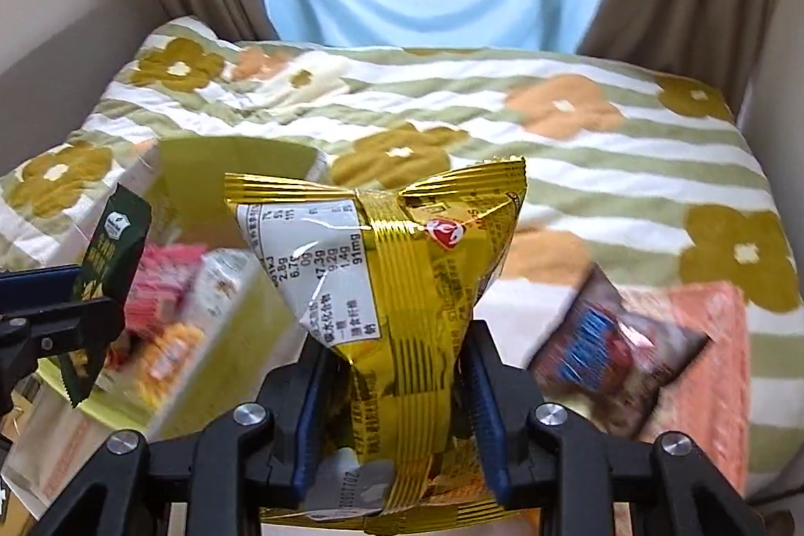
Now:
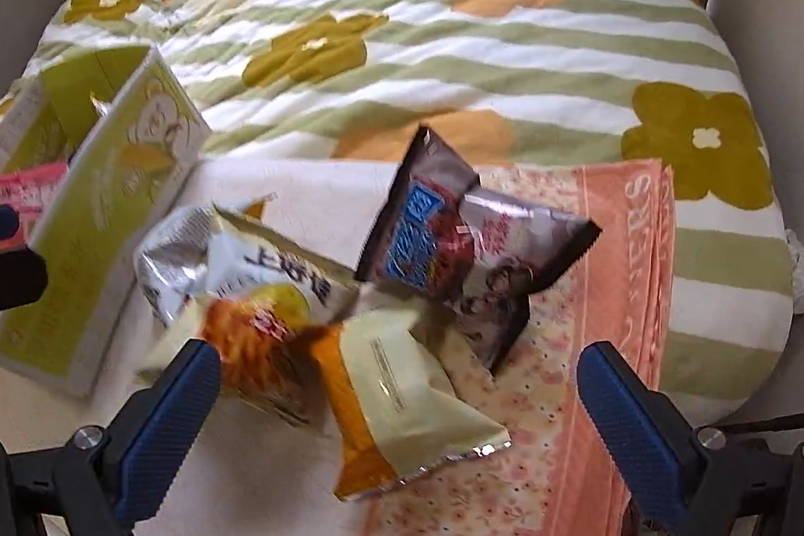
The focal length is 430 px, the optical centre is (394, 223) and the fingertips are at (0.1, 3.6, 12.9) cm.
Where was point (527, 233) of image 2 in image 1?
[668, 344]
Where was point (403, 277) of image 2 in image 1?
[578, 379]
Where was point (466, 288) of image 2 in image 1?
[627, 387]
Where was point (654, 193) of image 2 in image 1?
[730, 309]
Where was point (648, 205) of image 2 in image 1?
[725, 318]
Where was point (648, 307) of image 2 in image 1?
[734, 395]
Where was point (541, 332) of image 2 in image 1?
[656, 418]
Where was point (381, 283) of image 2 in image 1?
[550, 383]
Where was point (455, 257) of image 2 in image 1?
[620, 363]
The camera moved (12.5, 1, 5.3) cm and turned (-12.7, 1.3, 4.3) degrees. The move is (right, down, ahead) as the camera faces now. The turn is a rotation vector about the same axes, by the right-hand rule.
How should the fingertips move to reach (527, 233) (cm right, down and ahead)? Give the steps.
Match in image 1: (668, 344)
Lens distortion: too large to triangulate
Depth ≈ 22.0 cm
Right of the camera ≈ 7.0 cm
Down from the camera ≈ 0.5 cm
From the fingertips = (right, down, depth) - fingertips = (7.0, 0.5, 22.0) - (0.1, 3.6, 12.9) = (6.9, -3.1, 9.1) cm
If I closed now, would that point be between the fingertips? no
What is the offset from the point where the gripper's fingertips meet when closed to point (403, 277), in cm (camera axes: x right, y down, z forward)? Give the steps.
Match in image 1: (578, 379)
Lens distortion: too large to triangulate
Depth ≈ 24.0 cm
Right of the camera = (x - centre x) · depth / focal length = (403 - 394) · 24.0 / 430 = 0.5 cm
Down from the camera = (y - centre y) · depth / focal length = (277 - 223) · 24.0 / 430 = 3.0 cm
From the fingertips = (right, down, depth) - fingertips = (0.5, 3.0, 24.0) - (0.1, 3.6, 12.9) = (0.4, -0.6, 11.1) cm
If I closed now, would that point be between the fingertips? no
